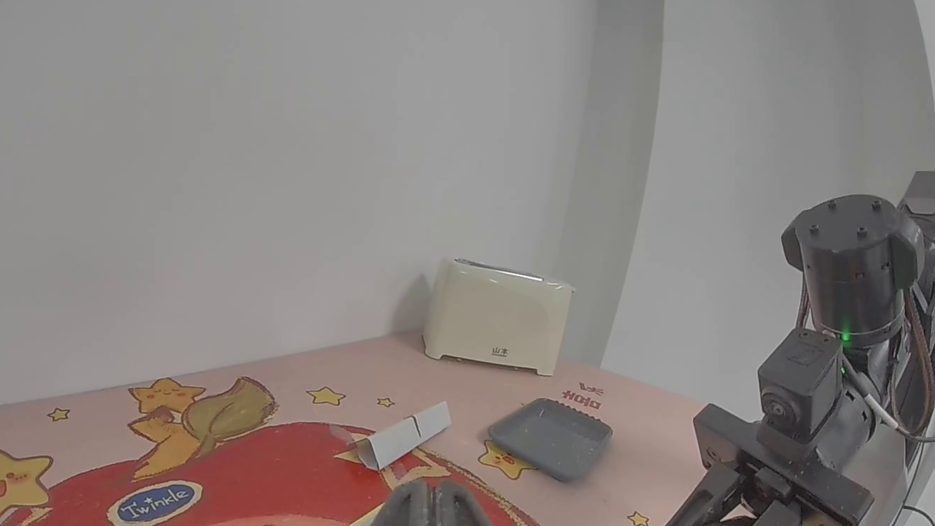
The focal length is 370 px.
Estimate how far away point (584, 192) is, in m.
1.437
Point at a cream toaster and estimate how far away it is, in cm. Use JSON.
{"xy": [487, 314], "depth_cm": 60.1}
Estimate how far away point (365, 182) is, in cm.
53.0
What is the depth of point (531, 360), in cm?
62.1
